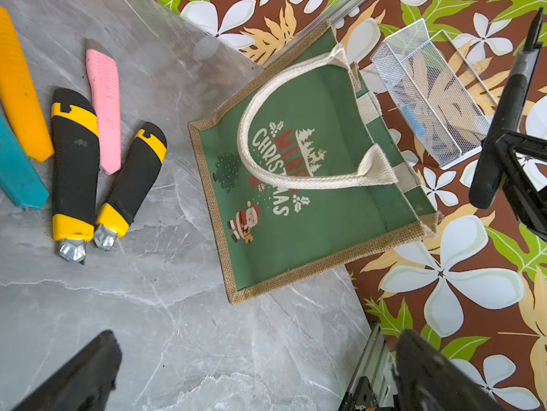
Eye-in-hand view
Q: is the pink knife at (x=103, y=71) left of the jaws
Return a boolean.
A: True
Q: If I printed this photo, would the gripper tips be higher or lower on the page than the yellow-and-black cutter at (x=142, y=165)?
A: Lower
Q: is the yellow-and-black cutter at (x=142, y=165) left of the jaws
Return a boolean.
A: True
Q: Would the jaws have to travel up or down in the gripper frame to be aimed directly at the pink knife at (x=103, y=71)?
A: up
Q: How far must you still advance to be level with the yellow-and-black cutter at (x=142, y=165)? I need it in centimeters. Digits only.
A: 22.5
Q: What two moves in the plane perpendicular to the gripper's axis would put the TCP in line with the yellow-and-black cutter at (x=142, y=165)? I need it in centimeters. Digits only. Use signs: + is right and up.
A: (-12.5, -3.1)
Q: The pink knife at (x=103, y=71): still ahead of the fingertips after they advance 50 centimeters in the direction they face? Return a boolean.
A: False
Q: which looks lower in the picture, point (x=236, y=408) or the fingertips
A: Point (x=236, y=408)
